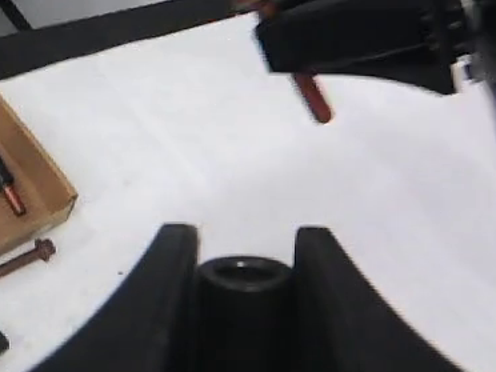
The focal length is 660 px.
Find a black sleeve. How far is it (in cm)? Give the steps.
Pixel: (243, 339)
Edges: (196, 349), (290, 353)
Apparent size = √((290 - 196)² + (353 - 349)²) = 94 px
True size ≈ 1.5 cm
Depth = focal length · true size / apparent size = 660 · 1.5 / 94 = 10.5 cm
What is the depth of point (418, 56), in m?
0.237
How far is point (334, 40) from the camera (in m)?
0.244
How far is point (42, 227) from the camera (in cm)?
53.9
